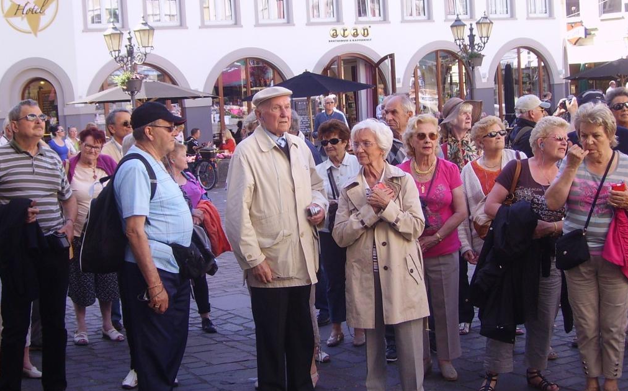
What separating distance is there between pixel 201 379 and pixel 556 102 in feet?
107

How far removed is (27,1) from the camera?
90.4ft

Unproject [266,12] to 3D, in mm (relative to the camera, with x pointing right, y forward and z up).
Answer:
(-1610, 31182, 6194)

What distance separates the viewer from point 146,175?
198 inches

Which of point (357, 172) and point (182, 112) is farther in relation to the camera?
point (182, 112)

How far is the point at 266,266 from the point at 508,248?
1485 millimetres

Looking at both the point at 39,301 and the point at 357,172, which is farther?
the point at 357,172

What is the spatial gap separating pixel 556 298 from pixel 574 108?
16.6 feet

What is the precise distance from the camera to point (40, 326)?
7325mm

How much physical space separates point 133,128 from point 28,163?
999 mm

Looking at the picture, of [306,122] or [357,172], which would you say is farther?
[306,122]

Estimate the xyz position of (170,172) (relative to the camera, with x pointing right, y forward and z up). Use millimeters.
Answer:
(-1113, 7107, 180)

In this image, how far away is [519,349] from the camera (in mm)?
6916

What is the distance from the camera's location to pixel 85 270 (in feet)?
17.0

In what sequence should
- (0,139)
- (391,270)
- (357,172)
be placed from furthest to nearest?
1. (0,139)
2. (357,172)
3. (391,270)

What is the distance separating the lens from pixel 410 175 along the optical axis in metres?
5.67

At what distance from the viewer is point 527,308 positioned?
19.0ft

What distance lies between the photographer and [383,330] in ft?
17.9

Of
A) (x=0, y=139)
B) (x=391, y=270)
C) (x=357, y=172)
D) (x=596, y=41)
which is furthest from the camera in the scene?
(x=596, y=41)

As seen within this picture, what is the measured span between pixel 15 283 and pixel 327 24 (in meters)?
27.4

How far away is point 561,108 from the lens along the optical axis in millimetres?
12160

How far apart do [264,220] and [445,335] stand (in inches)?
63.6

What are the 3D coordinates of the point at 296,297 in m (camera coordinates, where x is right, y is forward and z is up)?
(-0.11, 5.58, -0.62)
